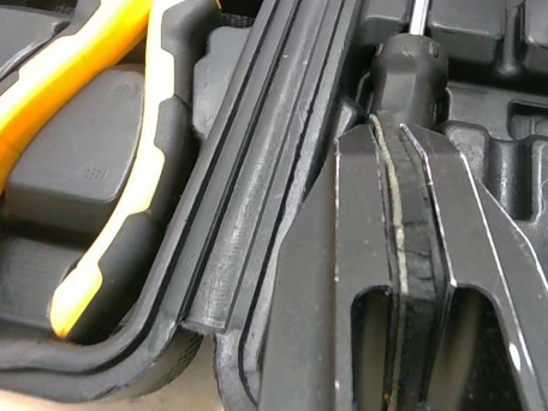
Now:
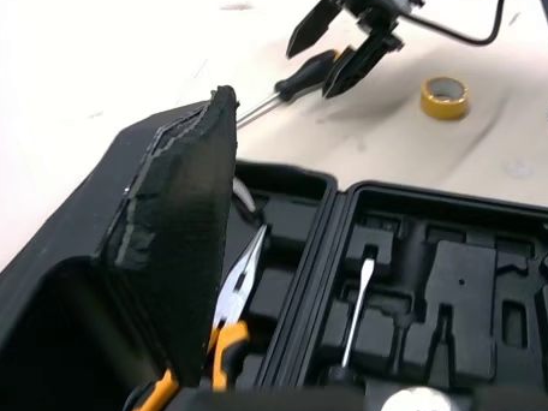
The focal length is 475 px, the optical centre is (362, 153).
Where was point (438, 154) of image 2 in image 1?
out of view
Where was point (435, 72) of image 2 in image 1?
out of view
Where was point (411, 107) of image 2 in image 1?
out of view
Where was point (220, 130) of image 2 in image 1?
moved
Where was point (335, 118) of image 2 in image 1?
out of view
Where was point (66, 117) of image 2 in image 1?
out of view
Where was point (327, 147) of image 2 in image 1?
out of view
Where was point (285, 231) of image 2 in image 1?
out of view
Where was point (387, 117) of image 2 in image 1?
out of view
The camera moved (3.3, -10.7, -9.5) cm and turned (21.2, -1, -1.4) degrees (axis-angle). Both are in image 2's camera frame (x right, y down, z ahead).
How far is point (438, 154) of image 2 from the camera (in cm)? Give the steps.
Same point in image 1: out of view, so can't triangulate
Estimated depth ≈ 41.3 cm
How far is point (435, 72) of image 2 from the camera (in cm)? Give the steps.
Same point in image 1: out of view, so can't triangulate
Estimated depth ≈ 52.0 cm
